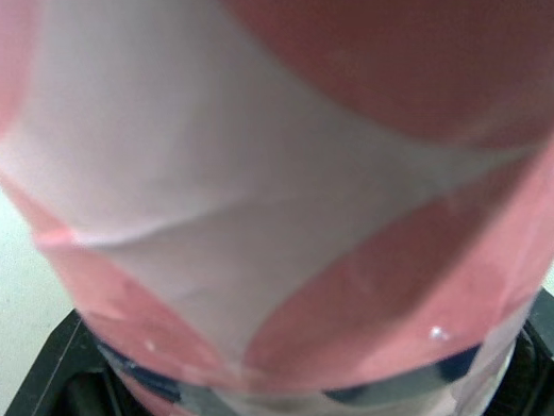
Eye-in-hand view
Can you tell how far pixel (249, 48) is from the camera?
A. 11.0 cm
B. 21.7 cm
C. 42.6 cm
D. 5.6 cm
D
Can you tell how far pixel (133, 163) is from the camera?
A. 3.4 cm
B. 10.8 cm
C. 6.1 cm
C
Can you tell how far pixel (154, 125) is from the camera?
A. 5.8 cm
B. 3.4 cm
A
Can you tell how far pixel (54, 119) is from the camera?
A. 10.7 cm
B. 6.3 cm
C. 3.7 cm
B
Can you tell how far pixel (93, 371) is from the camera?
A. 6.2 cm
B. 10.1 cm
A
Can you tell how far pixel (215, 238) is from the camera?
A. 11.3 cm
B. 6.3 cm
B
